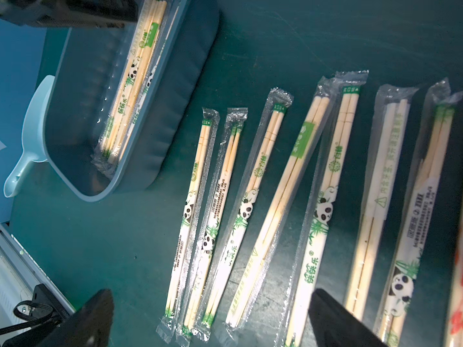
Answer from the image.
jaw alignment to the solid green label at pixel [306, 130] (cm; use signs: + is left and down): -8.0, -4.7
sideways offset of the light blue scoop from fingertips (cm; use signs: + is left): 30.0
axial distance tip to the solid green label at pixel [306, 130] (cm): 11.3
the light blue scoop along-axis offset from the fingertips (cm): 29.2
